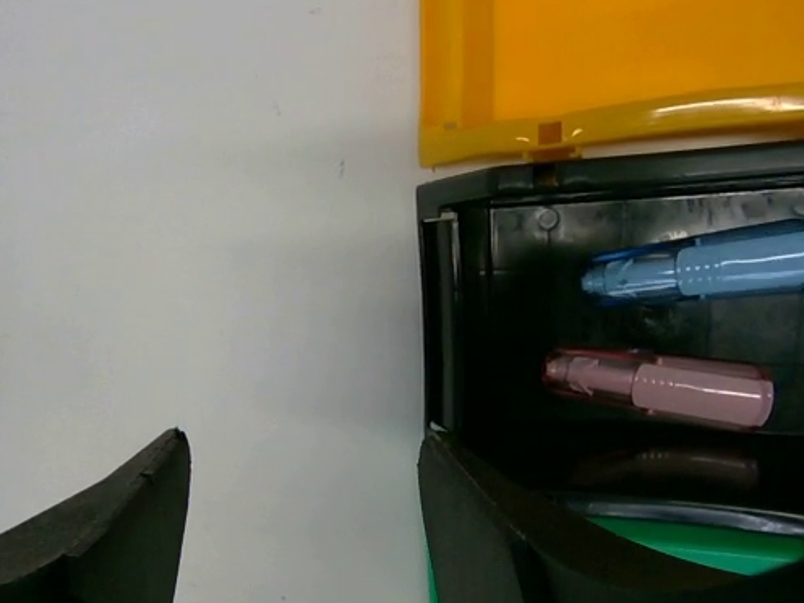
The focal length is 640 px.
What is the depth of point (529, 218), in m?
0.28
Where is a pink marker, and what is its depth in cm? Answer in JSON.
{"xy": [662, 386], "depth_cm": 25.6}
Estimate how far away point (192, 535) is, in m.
0.40
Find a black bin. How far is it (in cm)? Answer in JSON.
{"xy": [451, 277], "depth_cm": 25.6}
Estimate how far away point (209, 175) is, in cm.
34.3
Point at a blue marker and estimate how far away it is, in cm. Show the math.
Location: (704, 265)
Opposite edges: (698, 238), (707, 297)
Span in the image = sqrt((707 - 698)^2 + (297 - 238)^2) = 60 px
True span ≈ 2.4 cm
Distance from the camera = focal length * true span / span in the image = 640 * 2.4 / 60 = 25.6 cm
